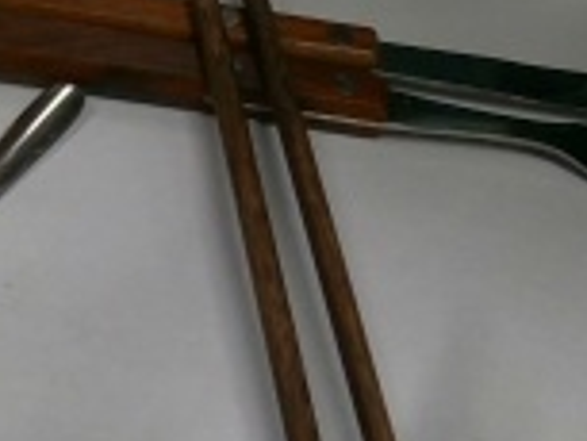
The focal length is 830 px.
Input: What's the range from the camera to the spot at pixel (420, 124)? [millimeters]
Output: Approx. 189 millimeters
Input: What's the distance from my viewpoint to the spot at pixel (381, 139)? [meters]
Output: Approx. 0.191 meters
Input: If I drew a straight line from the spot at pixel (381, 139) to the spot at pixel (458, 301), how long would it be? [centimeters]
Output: Approx. 4.5 centimeters
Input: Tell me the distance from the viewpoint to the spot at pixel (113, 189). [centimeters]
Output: Approx. 16.8 centimeters
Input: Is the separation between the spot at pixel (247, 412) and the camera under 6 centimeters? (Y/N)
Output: N
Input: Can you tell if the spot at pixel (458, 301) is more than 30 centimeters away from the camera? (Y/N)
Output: N
